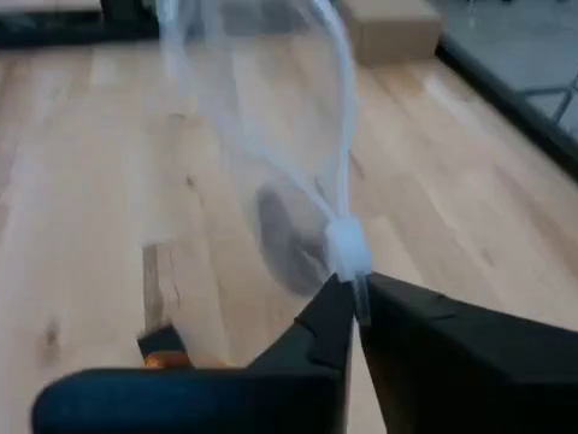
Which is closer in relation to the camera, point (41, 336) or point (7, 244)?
point (41, 336)

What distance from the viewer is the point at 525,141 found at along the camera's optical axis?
1.199 ft

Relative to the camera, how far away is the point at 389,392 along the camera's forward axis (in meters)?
0.076

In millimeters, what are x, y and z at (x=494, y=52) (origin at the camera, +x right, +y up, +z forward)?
(1193, 955, 2178)

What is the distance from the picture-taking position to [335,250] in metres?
0.104

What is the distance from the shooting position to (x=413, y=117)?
0.388 meters

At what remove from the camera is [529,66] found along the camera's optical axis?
207.2 cm

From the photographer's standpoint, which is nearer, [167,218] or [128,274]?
[128,274]

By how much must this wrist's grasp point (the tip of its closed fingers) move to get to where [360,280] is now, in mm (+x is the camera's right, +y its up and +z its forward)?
(0, 4, -12)

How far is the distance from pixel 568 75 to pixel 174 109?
7.872ft

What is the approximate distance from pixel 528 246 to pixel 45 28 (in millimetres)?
540

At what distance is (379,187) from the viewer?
0.317 meters

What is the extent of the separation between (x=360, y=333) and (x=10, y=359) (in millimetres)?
214

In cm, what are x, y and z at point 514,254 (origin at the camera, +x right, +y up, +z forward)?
(16.4, -2.7, 27.0)

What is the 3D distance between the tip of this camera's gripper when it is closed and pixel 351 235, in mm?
14

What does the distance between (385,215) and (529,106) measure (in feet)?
0.718

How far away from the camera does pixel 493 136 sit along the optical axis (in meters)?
0.371

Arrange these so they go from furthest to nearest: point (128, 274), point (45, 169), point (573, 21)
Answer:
point (573, 21) > point (45, 169) > point (128, 274)

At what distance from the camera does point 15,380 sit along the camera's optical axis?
21.1 cm

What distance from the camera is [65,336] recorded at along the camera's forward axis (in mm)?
228

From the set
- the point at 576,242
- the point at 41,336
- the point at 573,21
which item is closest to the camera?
the point at 41,336

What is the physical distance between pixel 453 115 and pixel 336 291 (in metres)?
0.367

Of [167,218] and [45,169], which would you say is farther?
[45,169]

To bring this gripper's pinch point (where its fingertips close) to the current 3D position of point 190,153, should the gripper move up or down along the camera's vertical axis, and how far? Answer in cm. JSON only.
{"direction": "up", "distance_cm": 7.3}

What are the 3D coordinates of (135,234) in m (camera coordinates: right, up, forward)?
(-0.106, -0.012, 0.279)

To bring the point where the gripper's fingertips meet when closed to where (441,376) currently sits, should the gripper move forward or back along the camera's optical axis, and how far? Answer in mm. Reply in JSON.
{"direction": "back", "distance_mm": 54}

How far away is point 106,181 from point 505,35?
2.756 m
